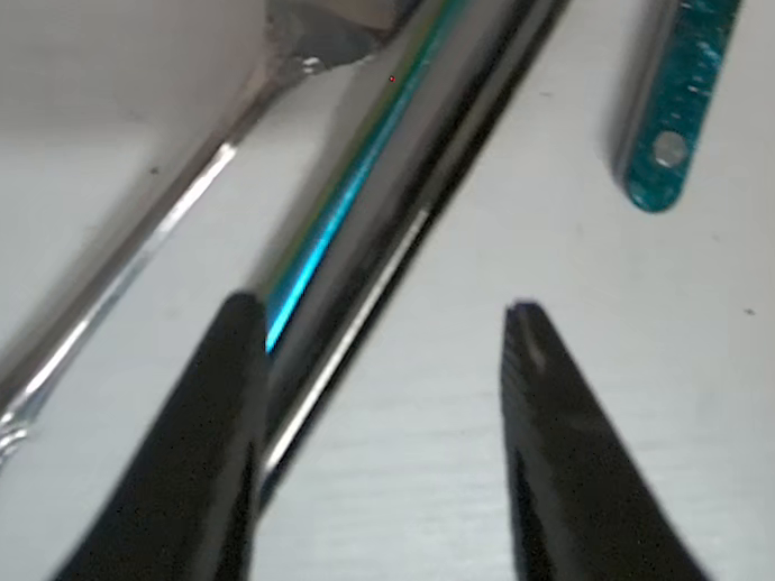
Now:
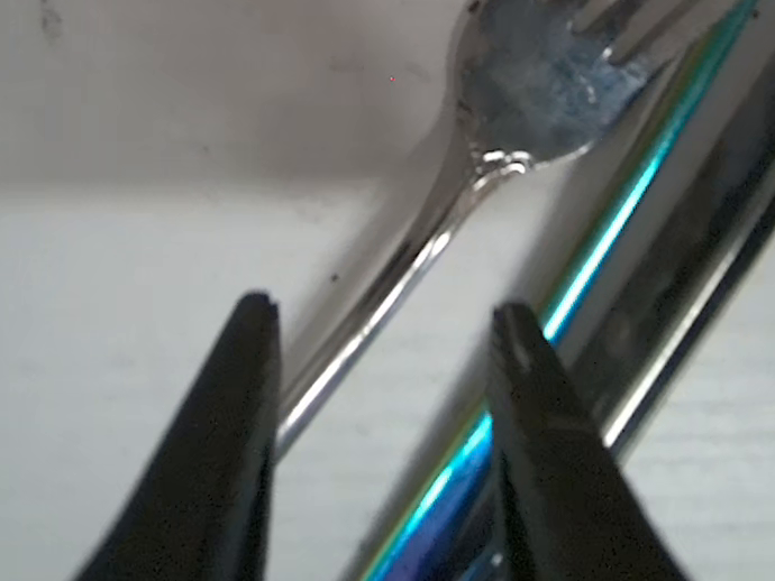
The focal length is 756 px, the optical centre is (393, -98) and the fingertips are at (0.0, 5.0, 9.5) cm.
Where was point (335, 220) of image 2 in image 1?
[157, 118]
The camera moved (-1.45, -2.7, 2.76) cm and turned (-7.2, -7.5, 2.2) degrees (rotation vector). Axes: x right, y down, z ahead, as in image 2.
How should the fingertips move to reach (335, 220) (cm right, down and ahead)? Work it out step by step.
In image 1: (157, 118)
Lens distortion: small
Corrected for the turn = (157, 118) rotated by (7.2, 7.5, -2.2) degrees = (273, 20)
Parallax in y = 20 - 220 = -200 px
Pixels from centre = 20 - (-98) = 118 px
Depth = (focal length * move down - pixels from centre * move ahead) / parallax = (756 * (-2.7) - 118 * 2.76) / (-200) = (-2041.2 - 325.68) / (-200) = -2366.88 / (-200) = 11.8 cm
Right of the camera: about -0.9 cm
Down from the camera: about 4.7 cm
From the fingertips = (right, down, depth) - fingertips = (-0.9, 4.7, 11.8) - (0.0, 5.0, 9.5) = (-0.9, -0.3, 2.3) cm
If I closed now, would that point be between the fingertips? no
